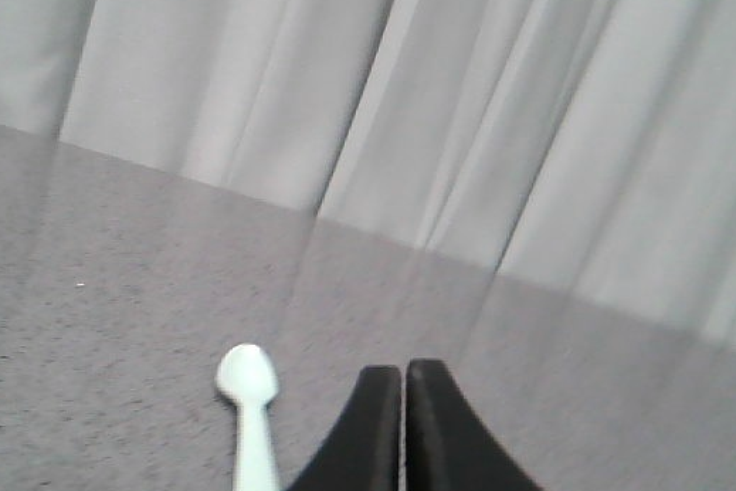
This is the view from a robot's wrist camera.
My fingers vs the spoon: how far apart, left to right (mm)? Just the number. Use signs: + is right.
-80
Tell me whether the jaws would still fall short of the spoon once pushed 400 mm along their axis. True or false?
False.
